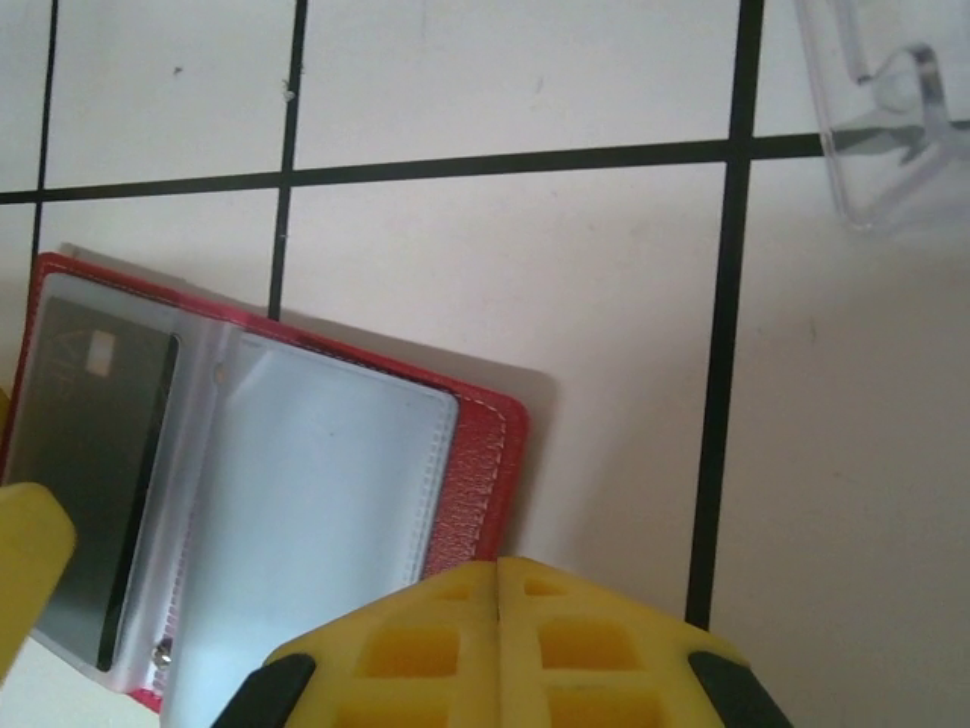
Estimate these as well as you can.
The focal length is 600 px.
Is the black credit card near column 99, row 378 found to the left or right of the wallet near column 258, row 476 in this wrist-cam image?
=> left
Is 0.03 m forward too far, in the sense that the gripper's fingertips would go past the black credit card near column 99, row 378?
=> No.
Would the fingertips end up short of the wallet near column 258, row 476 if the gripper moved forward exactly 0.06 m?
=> No.
